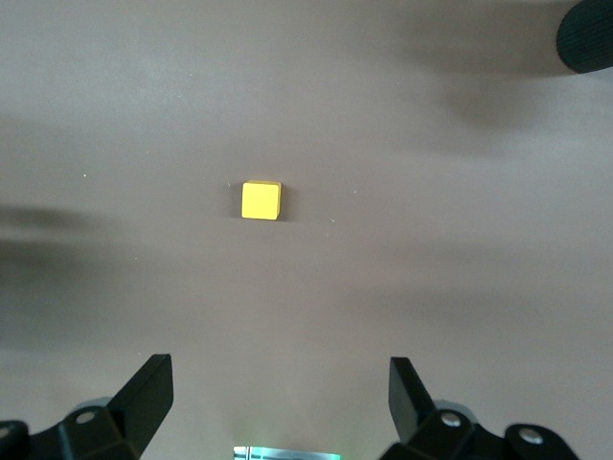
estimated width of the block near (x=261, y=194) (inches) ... 2.1
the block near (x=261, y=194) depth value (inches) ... 20.3
